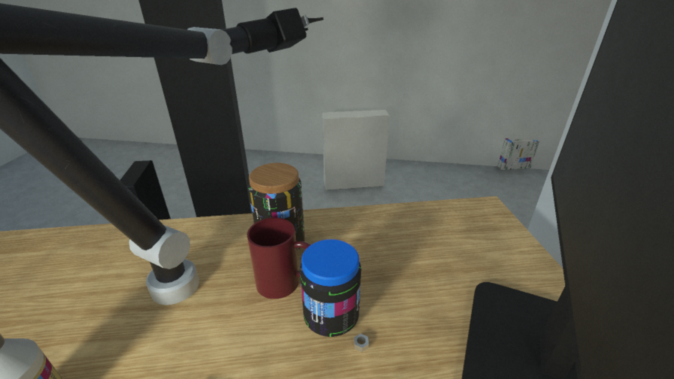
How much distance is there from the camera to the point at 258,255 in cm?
51.4

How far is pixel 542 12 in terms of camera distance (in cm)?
211.1

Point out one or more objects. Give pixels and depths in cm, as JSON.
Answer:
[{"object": "nut", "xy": [361, 338], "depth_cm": 49.3}, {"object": "mug", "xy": [274, 259], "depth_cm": 51.6}, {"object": "jar", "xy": [330, 287], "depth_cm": 44.7}]

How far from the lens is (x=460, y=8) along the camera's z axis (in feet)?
7.104

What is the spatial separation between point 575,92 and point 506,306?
7.740 ft

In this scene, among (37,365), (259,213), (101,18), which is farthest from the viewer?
(259,213)

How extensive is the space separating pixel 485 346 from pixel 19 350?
544 mm

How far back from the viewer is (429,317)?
0.529 m

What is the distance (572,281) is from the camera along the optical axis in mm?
380

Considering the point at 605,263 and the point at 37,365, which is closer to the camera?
the point at 605,263

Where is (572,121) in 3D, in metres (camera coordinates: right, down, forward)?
(0.365, -0.105, 0.546)

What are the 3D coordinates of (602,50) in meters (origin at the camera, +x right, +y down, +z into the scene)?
(0.357, -0.186, 0.474)

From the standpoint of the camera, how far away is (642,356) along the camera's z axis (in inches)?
8.83

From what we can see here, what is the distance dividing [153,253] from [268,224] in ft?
0.551

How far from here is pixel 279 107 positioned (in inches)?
105.96

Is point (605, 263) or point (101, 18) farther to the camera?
point (101, 18)

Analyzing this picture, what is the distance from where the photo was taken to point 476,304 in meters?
0.538

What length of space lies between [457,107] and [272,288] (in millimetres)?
2281
